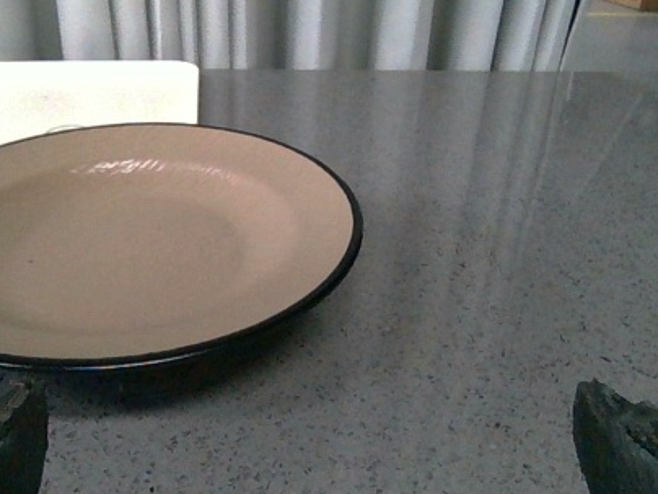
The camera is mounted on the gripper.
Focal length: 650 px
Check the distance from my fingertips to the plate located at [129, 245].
Something like 0.249 metres.
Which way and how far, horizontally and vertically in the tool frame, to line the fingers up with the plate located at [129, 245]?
Move 0.068 metres to the left and 0.096 metres down.
